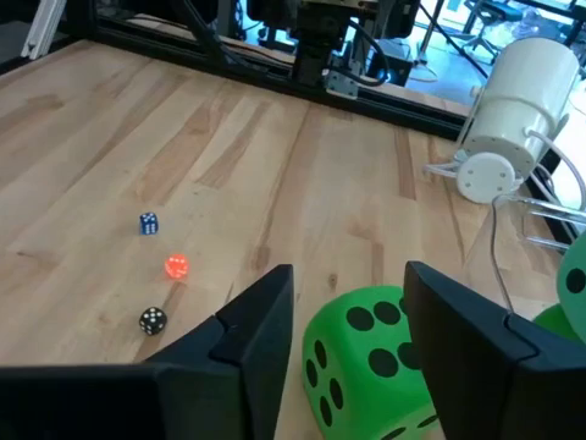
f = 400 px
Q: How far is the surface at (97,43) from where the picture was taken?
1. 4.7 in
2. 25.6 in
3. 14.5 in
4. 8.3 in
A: 2.
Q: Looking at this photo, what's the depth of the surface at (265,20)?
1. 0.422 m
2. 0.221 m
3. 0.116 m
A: 1.
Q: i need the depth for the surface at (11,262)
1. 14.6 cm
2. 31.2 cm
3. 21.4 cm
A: 2.
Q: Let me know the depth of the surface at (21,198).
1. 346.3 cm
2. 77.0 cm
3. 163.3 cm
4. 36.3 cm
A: 4.
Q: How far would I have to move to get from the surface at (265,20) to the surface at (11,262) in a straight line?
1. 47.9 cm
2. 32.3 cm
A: 2.
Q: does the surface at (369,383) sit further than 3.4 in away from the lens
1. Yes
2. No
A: 1.
